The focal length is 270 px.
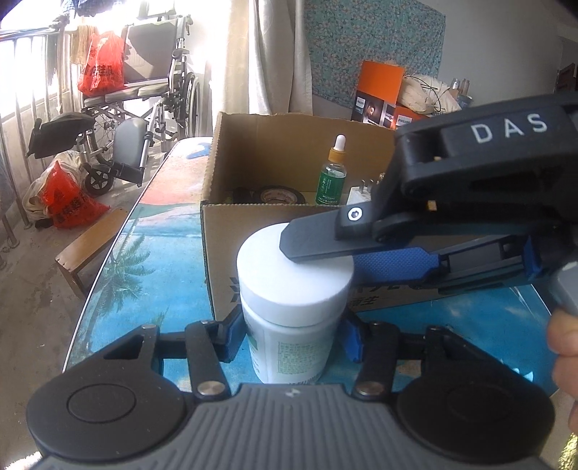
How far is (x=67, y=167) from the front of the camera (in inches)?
38.82

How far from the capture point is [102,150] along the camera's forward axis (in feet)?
3.87

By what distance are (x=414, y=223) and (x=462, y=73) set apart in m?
2.75

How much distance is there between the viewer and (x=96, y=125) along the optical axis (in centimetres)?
115.8

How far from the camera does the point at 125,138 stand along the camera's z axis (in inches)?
33.92

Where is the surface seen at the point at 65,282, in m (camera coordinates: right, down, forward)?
(-0.832, 0.137, 0.731)

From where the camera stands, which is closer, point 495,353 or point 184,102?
point 495,353

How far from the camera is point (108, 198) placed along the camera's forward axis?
117.6 centimetres

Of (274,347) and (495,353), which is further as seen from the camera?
(495,353)

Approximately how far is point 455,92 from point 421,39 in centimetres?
85.4

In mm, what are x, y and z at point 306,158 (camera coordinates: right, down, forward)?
(22, -124, 372)

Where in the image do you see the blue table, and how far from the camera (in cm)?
(119,275), 23.9 cm

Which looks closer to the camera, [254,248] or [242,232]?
[254,248]

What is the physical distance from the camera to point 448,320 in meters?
0.25

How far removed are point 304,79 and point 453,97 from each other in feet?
2.98

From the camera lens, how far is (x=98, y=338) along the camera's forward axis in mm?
182

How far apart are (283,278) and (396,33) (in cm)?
234.8

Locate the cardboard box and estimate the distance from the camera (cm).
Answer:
(231, 231), 15.8 cm

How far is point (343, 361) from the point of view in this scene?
0.682 ft
